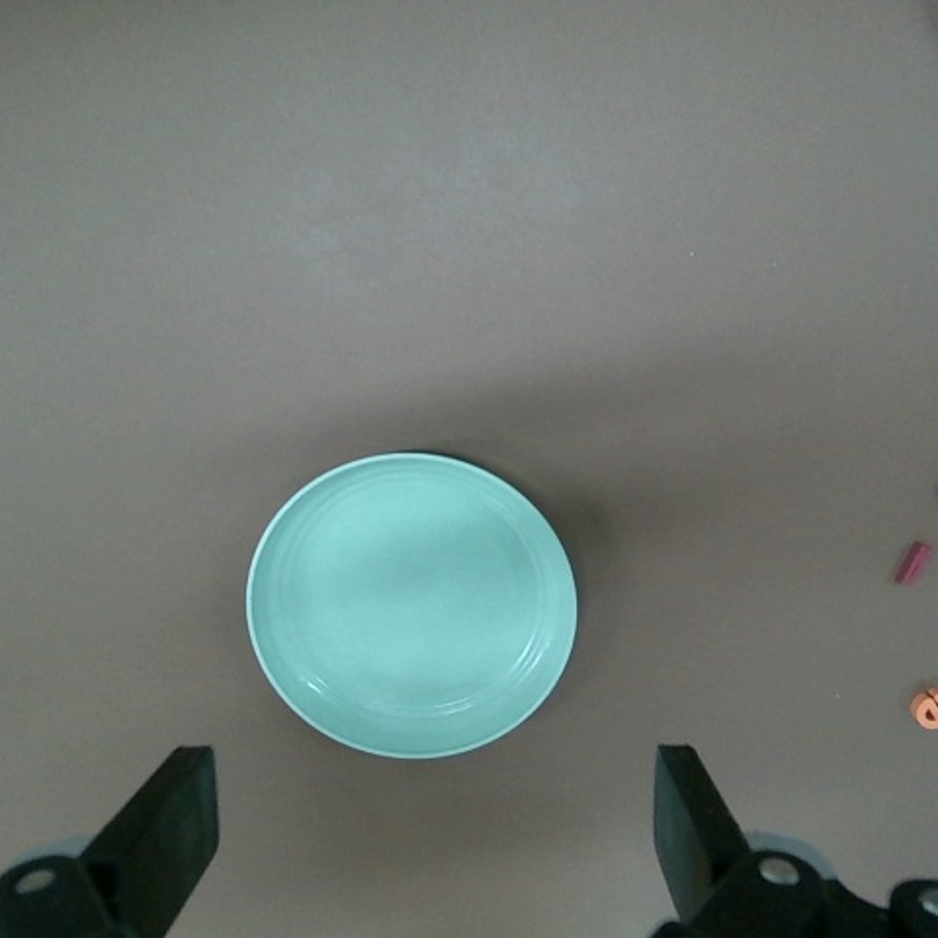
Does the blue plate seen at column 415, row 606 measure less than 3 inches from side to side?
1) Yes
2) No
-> 2)
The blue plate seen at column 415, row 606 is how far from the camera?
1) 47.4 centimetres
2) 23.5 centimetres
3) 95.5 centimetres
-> 1)
